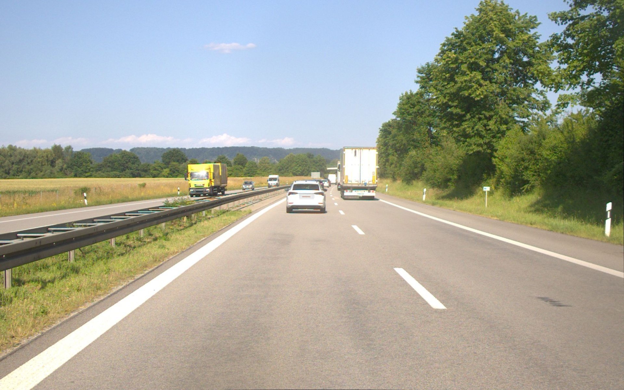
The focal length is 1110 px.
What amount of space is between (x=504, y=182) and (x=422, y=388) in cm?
6379

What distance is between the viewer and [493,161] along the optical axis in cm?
7773

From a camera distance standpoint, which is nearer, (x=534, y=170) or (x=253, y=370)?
(x=253, y=370)

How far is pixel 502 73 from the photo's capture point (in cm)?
7284

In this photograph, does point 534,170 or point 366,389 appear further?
point 534,170

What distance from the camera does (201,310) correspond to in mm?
12677

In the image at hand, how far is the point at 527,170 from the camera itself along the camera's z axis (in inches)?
2312

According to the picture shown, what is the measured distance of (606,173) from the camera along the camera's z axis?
148ft

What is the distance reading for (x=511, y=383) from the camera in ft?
27.4

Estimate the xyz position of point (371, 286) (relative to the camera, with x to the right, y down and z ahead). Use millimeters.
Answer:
(864, 1330, 15607)

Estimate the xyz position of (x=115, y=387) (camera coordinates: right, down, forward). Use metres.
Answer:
(-1.40, 1.41, 8.00)

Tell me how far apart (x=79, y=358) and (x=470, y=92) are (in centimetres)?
6615

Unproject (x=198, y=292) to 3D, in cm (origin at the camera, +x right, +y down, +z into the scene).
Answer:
(-147, 133, 1462)

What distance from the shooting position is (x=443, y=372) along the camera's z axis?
28.9 feet

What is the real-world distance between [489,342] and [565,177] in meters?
43.2

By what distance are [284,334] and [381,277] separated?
644 cm

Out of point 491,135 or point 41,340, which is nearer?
point 41,340

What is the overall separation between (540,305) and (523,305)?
0.67 ft

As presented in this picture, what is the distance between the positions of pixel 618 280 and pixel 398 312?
229 inches

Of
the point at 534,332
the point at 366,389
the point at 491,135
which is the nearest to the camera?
the point at 366,389

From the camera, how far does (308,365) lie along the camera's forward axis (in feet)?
29.9

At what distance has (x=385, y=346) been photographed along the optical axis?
1010 centimetres

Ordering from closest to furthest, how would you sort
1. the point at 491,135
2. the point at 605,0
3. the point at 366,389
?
1. the point at 366,389
2. the point at 605,0
3. the point at 491,135
